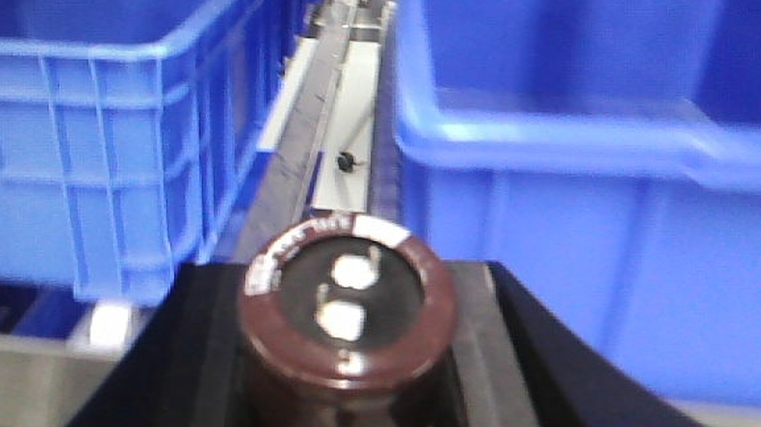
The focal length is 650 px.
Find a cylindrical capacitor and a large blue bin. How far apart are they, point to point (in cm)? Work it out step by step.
Cylindrical capacitor: pixel (348, 299), depth ≈ 8.8 cm
Large blue bin: pixel (580, 78), depth ≈ 70.3 cm
Gap in the image plane ≈ 27.0 cm
Depth gap = 70.3 - 8.8 = 61.5 cm
Total distance = √(gap in the image plane² + depth gap²) = √(27.0² + 61.5²) = 67.2 cm
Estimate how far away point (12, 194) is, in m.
0.39
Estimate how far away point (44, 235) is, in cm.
39.7
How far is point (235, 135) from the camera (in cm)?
51.3
